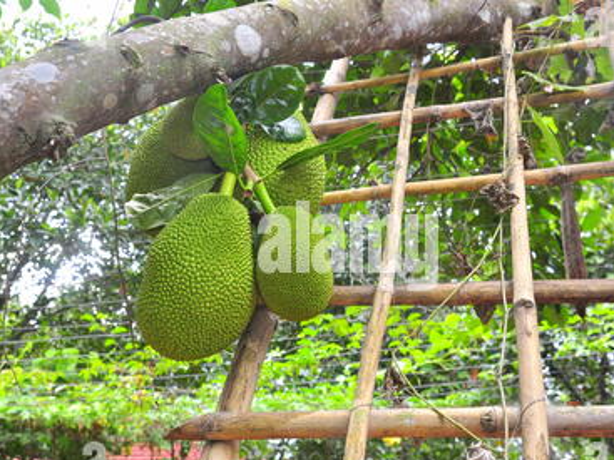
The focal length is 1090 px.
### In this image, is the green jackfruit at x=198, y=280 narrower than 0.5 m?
Yes

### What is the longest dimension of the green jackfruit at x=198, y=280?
Around 0.34 m, longest side.

